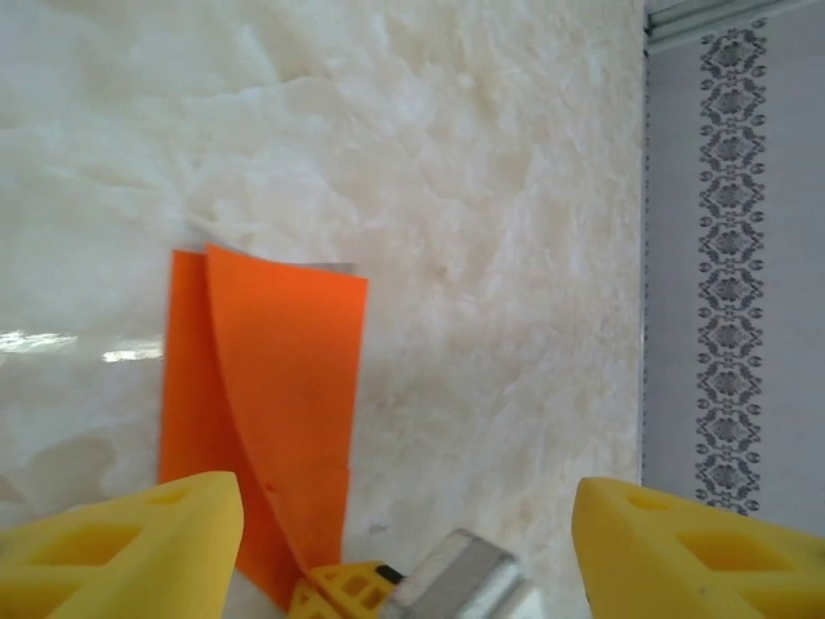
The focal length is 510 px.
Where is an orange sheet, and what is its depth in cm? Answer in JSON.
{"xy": [264, 334], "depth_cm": 22.3}
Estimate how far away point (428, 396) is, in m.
0.310
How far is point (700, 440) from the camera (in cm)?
66.0
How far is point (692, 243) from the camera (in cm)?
67.0
